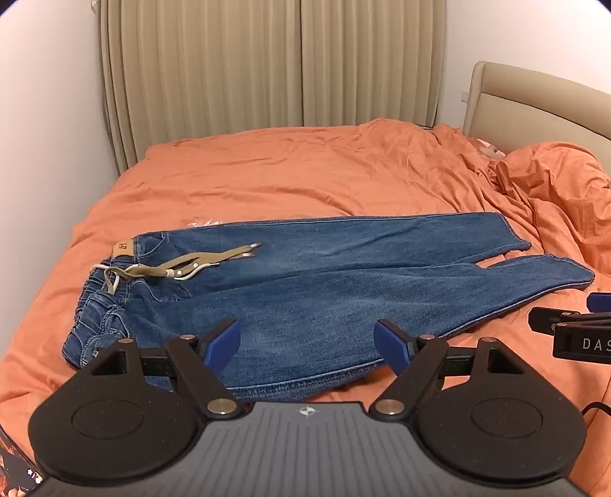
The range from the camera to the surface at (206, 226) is 0.546 meters.
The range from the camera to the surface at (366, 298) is 0.372 meters.
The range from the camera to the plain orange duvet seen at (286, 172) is 0.826 meters.
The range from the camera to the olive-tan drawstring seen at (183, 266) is 0.447 meters.
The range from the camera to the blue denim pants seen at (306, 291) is 0.391 meters.
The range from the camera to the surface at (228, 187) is 0.699 meters.
